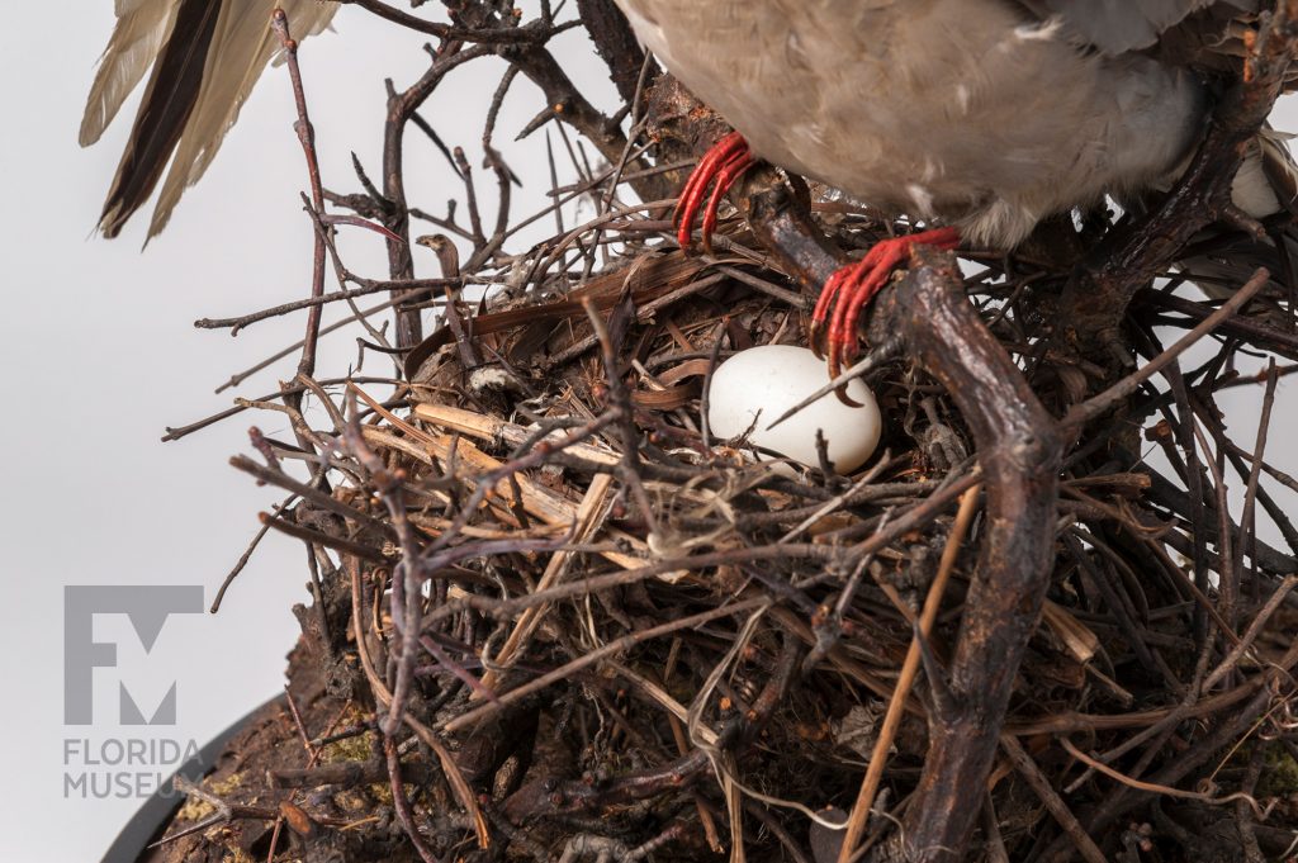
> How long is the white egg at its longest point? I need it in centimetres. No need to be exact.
Approx. 4 cm
